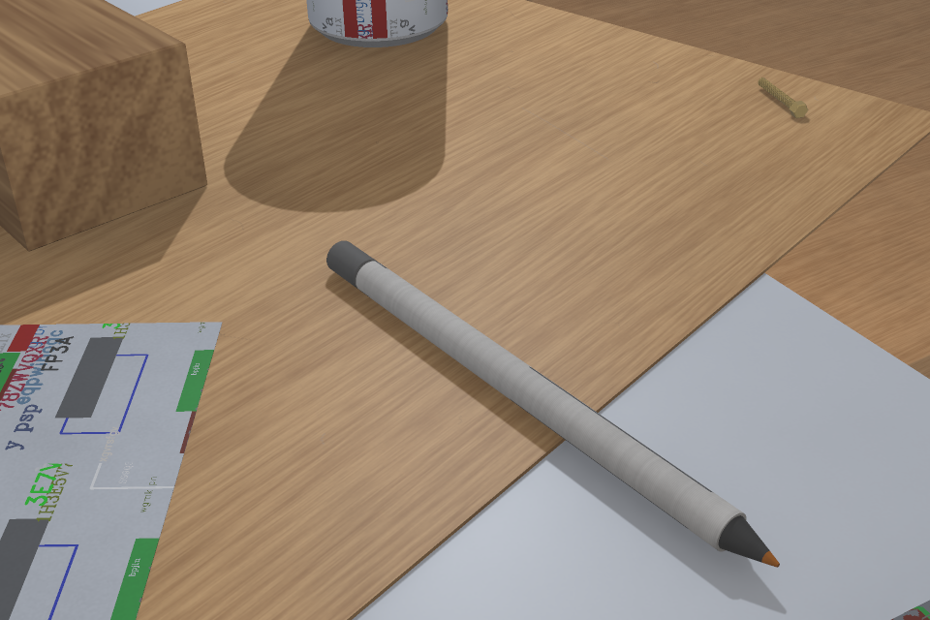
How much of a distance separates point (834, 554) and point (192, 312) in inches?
6.23

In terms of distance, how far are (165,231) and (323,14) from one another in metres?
0.14

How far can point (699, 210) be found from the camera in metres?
0.32

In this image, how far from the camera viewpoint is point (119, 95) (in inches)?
11.99

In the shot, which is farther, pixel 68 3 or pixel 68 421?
pixel 68 3

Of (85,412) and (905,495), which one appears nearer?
(905,495)

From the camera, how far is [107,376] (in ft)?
0.86

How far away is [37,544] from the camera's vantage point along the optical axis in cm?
21.8

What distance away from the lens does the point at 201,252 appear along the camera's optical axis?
1.002 feet

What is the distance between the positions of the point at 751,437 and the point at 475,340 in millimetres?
63

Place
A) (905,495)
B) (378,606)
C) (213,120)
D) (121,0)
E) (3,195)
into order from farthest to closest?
(121,0) → (213,120) → (3,195) → (905,495) → (378,606)

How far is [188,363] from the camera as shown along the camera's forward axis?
265mm

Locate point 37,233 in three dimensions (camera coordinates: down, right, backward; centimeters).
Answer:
(-2.0, -11.4, -30.6)

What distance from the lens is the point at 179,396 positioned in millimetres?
255

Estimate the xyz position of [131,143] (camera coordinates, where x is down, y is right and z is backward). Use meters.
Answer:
(-0.045, -0.091, -0.313)

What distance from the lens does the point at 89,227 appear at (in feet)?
1.03

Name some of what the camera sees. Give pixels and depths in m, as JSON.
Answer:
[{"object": "pen", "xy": [556, 408], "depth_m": 0.238}]
